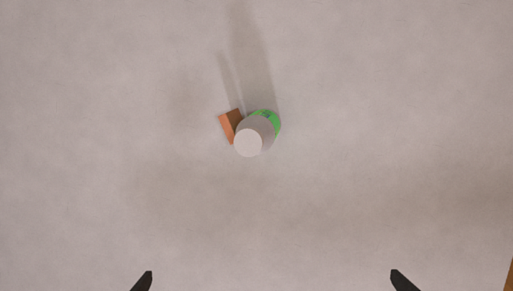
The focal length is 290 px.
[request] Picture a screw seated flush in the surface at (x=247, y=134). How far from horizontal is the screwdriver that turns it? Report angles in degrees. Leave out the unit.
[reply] 90
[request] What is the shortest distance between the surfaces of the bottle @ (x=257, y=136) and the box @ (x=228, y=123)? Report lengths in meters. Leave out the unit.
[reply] 0.004
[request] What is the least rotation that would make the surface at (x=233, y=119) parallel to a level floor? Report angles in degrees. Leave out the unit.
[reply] 90
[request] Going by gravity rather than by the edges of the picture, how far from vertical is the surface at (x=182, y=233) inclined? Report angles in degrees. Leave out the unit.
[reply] 90
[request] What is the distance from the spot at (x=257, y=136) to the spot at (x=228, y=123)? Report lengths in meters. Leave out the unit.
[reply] 0.074
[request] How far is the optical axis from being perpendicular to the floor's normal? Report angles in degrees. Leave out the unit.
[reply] 73
